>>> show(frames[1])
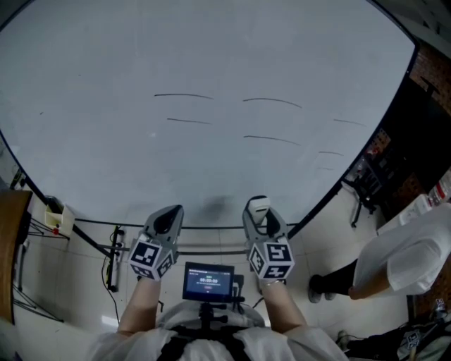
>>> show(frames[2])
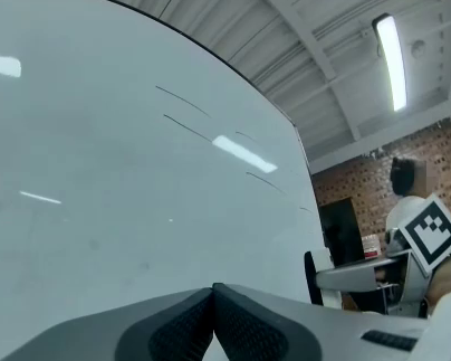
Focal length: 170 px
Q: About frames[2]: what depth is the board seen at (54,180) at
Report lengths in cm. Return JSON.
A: {"result_cm": 10.4}
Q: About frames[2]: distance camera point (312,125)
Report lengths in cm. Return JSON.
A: {"result_cm": 216.6}
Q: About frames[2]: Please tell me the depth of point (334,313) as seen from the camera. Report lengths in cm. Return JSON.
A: {"result_cm": 5.8}
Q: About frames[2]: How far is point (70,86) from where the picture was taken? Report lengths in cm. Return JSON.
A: {"result_cm": 14.2}
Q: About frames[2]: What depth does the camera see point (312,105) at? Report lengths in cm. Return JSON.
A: {"result_cm": 188.1}
